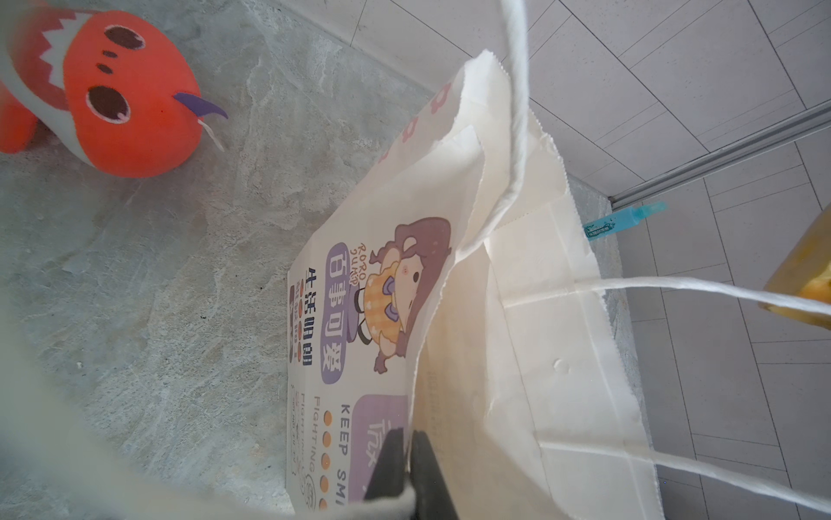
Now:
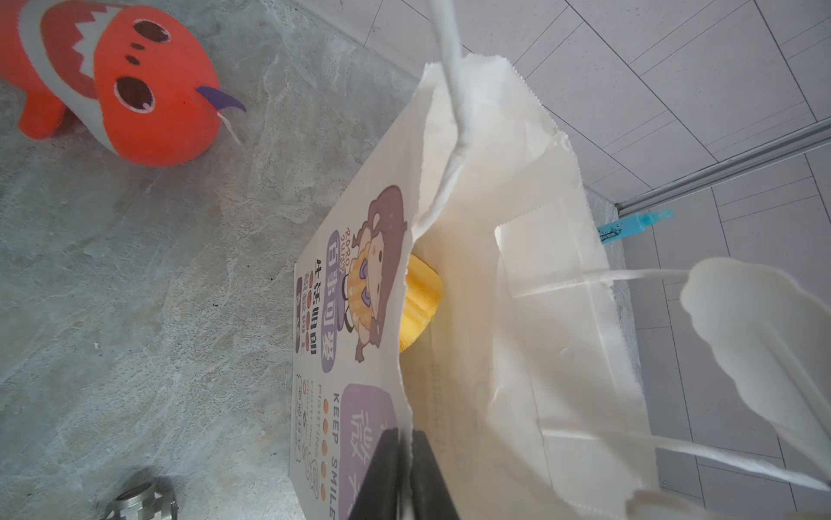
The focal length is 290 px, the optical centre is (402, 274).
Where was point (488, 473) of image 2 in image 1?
[486, 482]
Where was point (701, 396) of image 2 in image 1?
[698, 387]
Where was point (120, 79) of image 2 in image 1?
[92, 89]
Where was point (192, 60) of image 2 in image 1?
[169, 66]
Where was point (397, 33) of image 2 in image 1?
[384, 31]
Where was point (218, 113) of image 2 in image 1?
[199, 120]
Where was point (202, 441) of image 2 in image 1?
[193, 458]
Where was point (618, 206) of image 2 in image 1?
[611, 199]
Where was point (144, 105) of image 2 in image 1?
[119, 115]
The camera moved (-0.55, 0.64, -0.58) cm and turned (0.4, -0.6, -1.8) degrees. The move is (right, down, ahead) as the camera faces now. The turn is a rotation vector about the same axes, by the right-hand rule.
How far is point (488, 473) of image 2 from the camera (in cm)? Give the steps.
In image 1: (486, 482)
Lens distortion: small, but non-square pixels can throw off triangulation
Depth: about 20.8 cm
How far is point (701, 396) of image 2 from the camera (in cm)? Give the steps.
In image 1: (698, 387)
Lens distortion: small, but non-square pixels can throw off triangulation
Depth: about 64.1 cm
